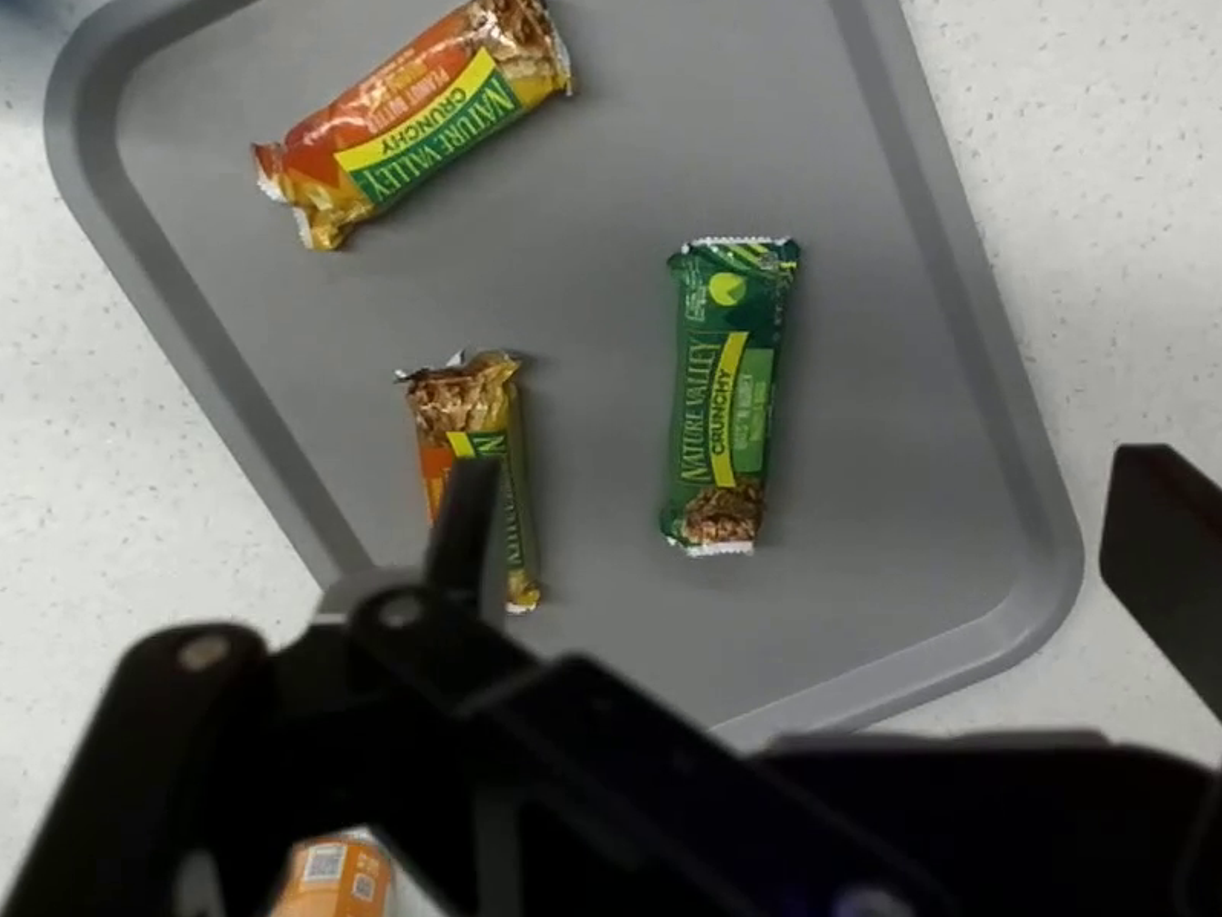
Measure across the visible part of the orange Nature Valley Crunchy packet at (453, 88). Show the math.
True span ≈ 11.6 cm
Opposite edges: (290, 205), (551, 19)
Apparent span = sqrt((551 - 290)^2 + (205 - 19)^2) = 320 px
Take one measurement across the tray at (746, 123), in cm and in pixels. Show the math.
True span ≈ 30.4 cm
Opposite edges: (217, 426), (956, 174)
Apparent span = sqrt((956 - 217)^2 + (426 - 174)^2) = 781 px
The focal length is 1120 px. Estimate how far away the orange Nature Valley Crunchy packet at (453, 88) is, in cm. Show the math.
Depth = focal length * true span / apparent span = 1120 * 11.6 / 320 = 40.6 cm
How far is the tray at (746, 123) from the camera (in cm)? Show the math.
Depth = focal length * true span / apparent span = 1120 * 30.4 / 781 = 43.6 cm
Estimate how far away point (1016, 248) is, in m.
0.454
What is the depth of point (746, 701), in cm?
52.7
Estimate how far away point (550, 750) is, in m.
0.086
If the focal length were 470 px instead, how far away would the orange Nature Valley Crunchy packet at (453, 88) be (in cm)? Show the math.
Depth = focal length * true span / apparent span = 470 * 11.6 / 320 = 17.0 cm
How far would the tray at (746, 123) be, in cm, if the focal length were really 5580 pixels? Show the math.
Depth = focal length * true span / apparent span = 5580 * 30.4 / 781 = 217.2 cm
